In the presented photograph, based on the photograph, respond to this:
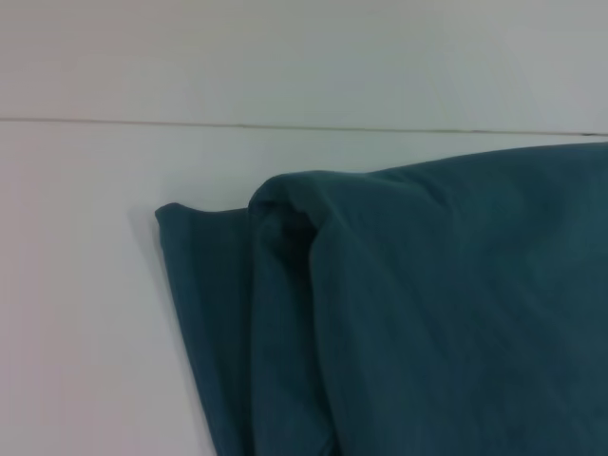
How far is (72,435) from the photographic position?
0.224 metres

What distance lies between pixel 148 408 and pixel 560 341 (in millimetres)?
213

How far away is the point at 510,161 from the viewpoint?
0.390 meters

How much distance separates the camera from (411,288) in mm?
300

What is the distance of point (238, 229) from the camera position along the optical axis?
0.298m

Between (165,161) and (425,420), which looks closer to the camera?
(425,420)

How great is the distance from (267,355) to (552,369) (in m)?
0.149

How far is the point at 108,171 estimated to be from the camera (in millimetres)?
307

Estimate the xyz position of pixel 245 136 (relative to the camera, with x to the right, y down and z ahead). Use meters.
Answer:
(-0.032, -0.058, 0.351)

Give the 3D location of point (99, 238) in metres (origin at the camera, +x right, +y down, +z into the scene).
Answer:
(-0.096, 0.003, 0.280)

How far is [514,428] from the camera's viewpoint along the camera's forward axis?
27.1cm

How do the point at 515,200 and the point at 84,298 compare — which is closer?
the point at 84,298

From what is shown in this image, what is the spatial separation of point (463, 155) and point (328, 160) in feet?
0.314

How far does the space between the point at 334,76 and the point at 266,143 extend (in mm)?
96

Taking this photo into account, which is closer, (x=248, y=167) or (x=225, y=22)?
(x=248, y=167)

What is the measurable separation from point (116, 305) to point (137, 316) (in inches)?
0.42

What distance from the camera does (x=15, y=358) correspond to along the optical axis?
236 millimetres

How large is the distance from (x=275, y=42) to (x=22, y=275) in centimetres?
24.7

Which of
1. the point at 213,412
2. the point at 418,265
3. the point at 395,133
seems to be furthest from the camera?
the point at 395,133

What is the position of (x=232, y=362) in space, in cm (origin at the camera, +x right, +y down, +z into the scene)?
(-2.9, 5.7, 25.5)

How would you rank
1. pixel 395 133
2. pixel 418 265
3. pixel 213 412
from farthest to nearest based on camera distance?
pixel 395 133
pixel 418 265
pixel 213 412

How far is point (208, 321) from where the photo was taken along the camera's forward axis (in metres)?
0.263

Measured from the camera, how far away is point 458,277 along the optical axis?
316 millimetres
